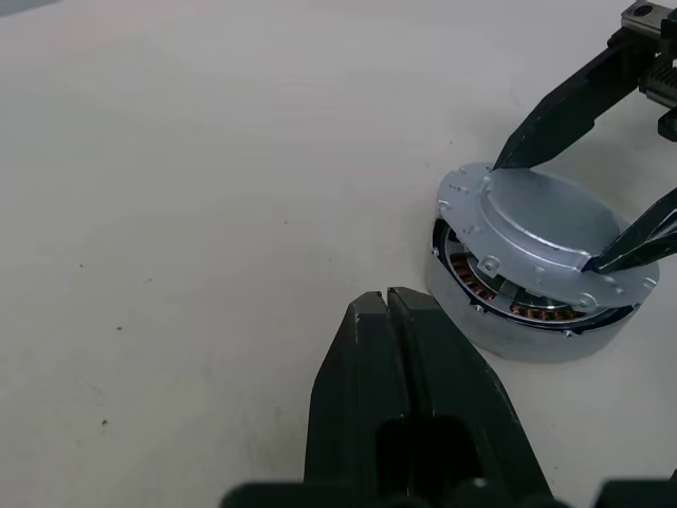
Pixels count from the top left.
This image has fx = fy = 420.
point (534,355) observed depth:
0.164 m.
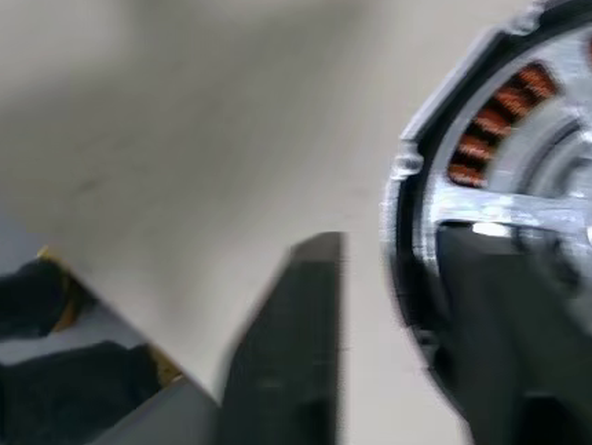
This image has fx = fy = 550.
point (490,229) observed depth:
0.092 m.
